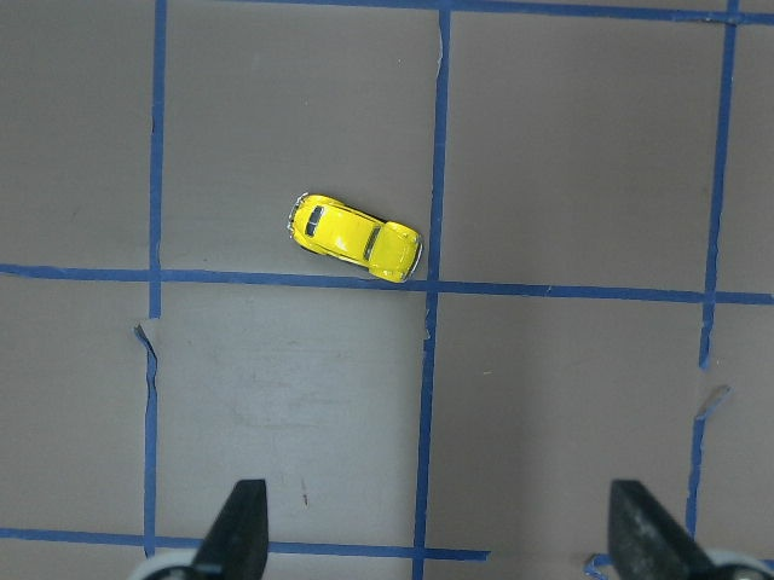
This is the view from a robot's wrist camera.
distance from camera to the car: 0.448 m
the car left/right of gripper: left
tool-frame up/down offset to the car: up: 0.077 m
